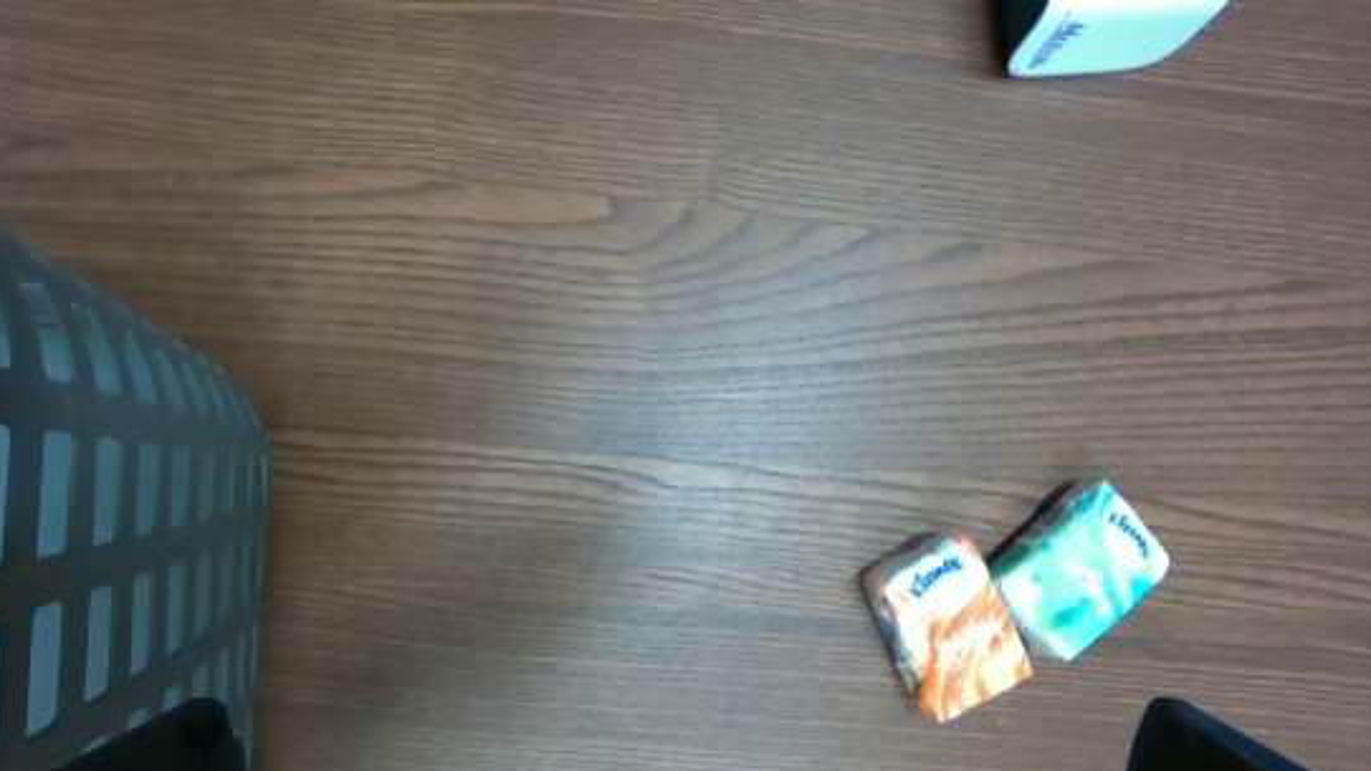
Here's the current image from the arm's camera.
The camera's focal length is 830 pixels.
Width-wise, the orange packet comes in at six centimetres.
At full length, the orange packet measures close to eight centimetres.
The camera is separated from the orange packet by thirty-eight centimetres.
